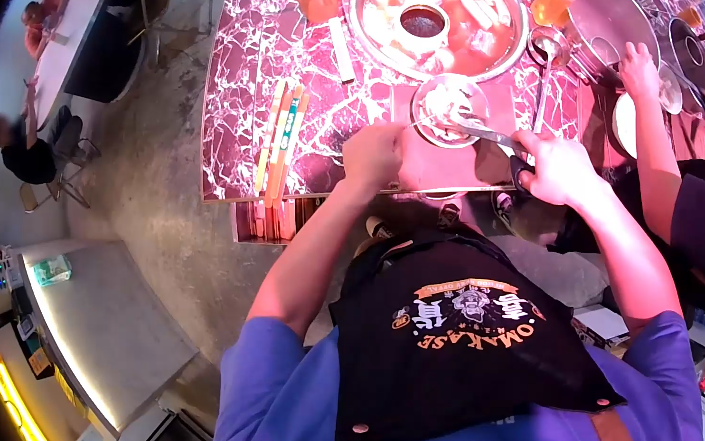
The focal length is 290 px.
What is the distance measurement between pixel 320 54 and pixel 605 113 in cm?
72.4

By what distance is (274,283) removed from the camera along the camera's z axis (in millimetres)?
368

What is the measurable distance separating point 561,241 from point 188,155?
6.331ft

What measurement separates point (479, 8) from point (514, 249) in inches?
45.29

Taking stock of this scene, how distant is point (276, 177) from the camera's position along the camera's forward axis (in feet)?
2.049

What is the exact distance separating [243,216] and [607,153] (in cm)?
100.3

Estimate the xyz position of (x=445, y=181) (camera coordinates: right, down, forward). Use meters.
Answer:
(0.190, -0.080, 0.572)

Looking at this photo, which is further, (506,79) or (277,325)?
(506,79)

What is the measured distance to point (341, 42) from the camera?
52.5cm

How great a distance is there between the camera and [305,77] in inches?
23.52

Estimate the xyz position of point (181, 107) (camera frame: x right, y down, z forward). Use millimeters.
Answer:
(-1276, -774, 1731)

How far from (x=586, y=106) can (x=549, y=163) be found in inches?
17.29

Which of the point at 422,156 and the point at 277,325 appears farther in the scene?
the point at 422,156

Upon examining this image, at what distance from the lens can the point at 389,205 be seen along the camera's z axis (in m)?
1.392

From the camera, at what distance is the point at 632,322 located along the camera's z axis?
229 mm

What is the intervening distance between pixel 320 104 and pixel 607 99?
0.721 metres

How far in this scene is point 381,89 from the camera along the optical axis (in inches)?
22.74

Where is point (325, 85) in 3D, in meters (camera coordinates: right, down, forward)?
(-0.067, -0.292, 0.594)

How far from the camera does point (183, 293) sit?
1.600m

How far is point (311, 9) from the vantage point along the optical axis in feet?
1.696
